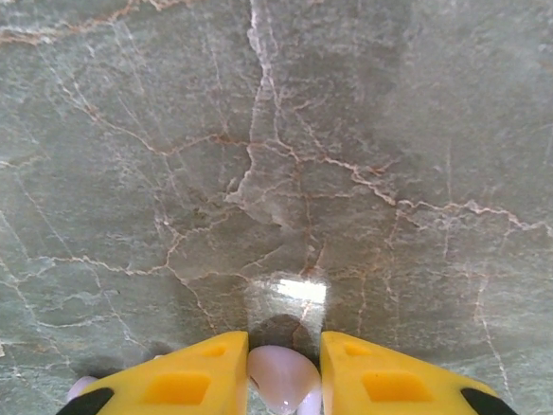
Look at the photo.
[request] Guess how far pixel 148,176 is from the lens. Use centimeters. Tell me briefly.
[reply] From where the picture was taken, pixel 148,176 is about 7.7 centimeters away.
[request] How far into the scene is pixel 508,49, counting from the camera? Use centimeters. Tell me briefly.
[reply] Measured from the camera, pixel 508,49 is 6.1 centimeters away.
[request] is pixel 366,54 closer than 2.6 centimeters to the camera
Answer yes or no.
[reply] No.
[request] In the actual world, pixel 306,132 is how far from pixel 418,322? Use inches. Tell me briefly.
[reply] Going straight from pixel 306,132 to pixel 418,322 covers 2.1 inches.
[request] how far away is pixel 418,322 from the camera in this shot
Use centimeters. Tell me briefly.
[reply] Pixel 418,322 is at a depth of 8.6 centimeters.
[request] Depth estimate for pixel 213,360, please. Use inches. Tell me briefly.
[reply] Pixel 213,360 lies at roughly 2.9 inches from the camera.
